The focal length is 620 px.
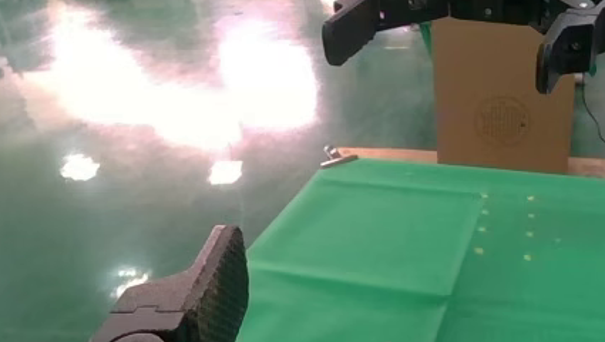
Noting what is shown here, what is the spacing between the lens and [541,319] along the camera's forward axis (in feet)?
2.305

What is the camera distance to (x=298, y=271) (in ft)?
2.691

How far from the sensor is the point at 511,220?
0.873 metres

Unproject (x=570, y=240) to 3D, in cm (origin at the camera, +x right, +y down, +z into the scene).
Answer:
(37.7, 9.7, 82.3)

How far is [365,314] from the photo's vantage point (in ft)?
2.422

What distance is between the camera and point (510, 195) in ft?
3.049

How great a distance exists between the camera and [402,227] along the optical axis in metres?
0.881

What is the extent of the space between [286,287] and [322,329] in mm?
92

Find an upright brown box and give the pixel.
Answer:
[506,104]

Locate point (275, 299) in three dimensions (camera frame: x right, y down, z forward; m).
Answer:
(-0.031, 0.161, 0.778)

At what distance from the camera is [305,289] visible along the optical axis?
786mm

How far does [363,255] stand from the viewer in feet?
2.739
